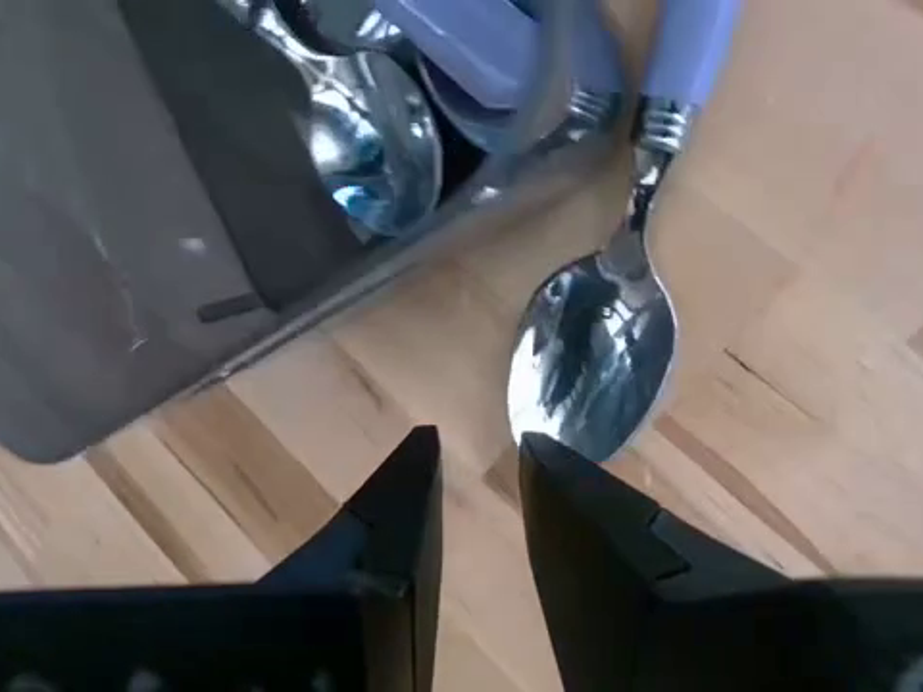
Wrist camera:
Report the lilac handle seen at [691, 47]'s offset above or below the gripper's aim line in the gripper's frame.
up 67 millimeters
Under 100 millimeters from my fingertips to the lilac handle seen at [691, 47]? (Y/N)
Y
